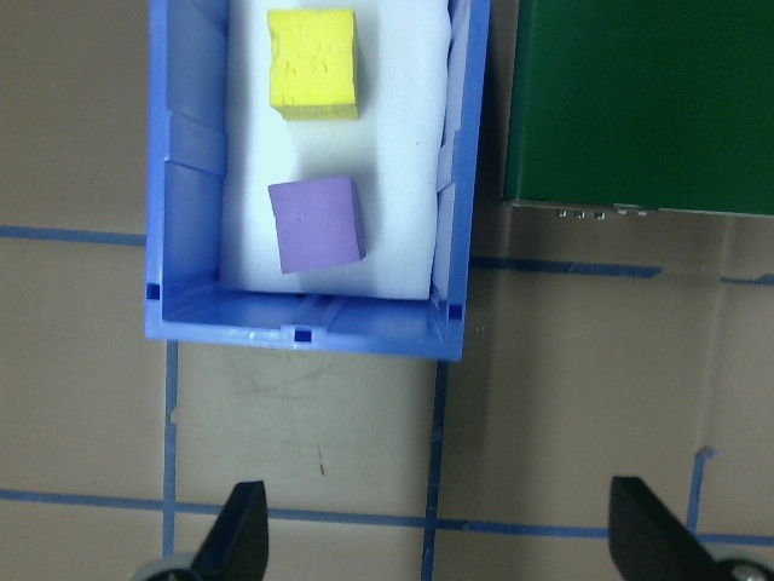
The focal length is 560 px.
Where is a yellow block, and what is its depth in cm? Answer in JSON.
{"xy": [312, 41], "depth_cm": 35.2}
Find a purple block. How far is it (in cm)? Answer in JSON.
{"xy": [316, 211], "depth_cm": 35.3}
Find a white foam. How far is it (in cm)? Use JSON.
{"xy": [388, 148], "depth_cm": 40.2}
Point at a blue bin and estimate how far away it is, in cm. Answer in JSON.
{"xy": [186, 305], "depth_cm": 34.4}
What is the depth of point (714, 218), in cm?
43.1
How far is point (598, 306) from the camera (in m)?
0.440
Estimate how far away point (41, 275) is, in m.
0.432
